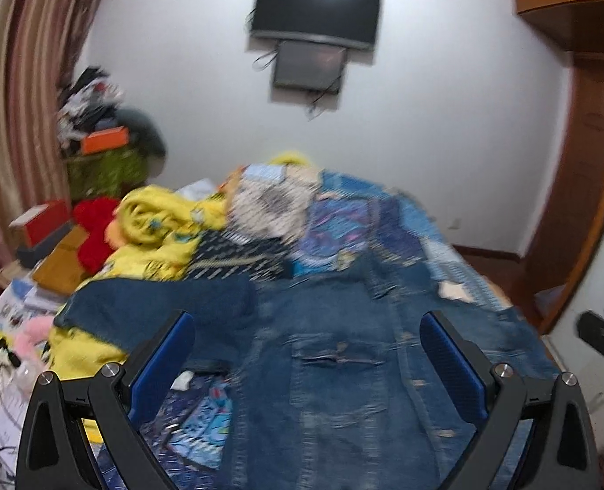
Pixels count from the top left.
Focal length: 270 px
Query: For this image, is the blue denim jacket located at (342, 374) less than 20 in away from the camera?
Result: yes
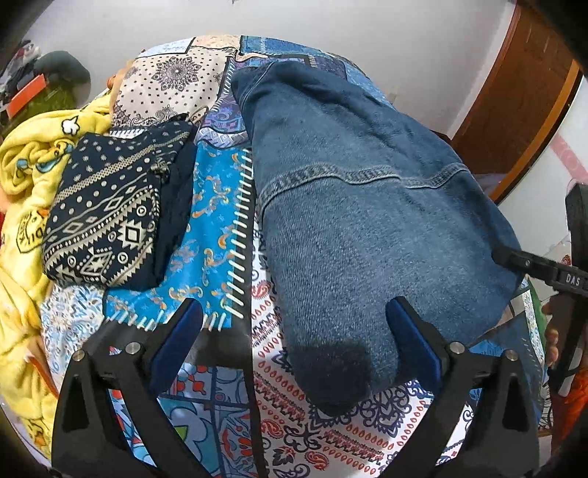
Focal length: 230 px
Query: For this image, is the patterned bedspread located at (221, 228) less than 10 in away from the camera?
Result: yes
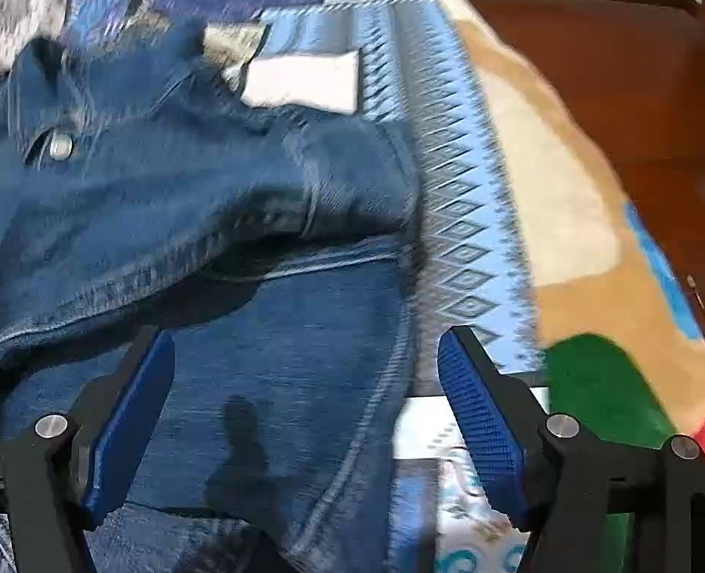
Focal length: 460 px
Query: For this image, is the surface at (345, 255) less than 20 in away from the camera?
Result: yes
